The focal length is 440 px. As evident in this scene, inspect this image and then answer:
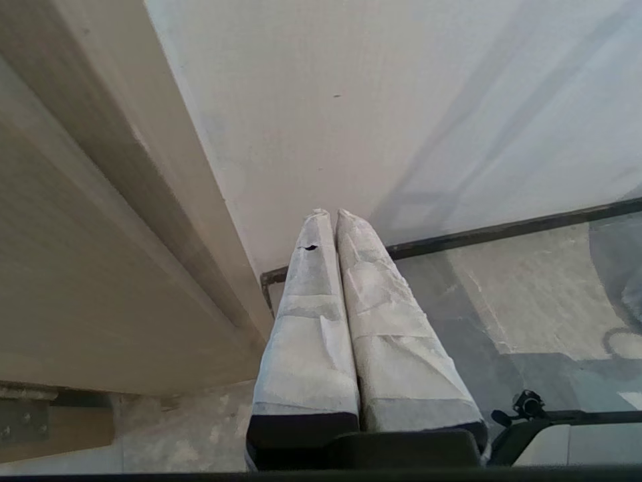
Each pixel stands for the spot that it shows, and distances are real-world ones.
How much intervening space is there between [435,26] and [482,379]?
0.57 meters

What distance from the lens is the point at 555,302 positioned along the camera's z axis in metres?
0.76

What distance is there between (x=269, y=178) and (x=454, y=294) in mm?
447

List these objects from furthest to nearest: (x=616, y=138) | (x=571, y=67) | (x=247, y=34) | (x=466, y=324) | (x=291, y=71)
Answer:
(x=466, y=324)
(x=616, y=138)
(x=571, y=67)
(x=291, y=71)
(x=247, y=34)

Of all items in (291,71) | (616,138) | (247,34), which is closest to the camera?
(247,34)

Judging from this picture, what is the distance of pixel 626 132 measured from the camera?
53.3 centimetres

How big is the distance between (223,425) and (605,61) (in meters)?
0.65

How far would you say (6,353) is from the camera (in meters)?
0.25

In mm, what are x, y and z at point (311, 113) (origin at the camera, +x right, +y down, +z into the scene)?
(-9, -106, 365)

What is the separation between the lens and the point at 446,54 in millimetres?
340

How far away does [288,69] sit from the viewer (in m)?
0.31

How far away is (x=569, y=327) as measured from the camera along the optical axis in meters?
0.74

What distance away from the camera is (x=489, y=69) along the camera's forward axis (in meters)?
0.37

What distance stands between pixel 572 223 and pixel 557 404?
0.32 meters

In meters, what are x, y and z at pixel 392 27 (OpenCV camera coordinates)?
(0.048, -0.145, 0.301)

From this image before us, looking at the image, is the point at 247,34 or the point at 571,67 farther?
the point at 571,67

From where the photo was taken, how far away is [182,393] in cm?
66.0

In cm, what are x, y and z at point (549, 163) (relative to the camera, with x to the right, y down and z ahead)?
(28.8, -9.8, 57.1)

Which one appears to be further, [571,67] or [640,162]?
[640,162]

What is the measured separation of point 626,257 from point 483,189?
384 mm

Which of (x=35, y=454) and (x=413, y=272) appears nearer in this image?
(x=35, y=454)

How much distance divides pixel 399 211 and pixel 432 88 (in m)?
0.25

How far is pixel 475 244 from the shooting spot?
79.7 centimetres
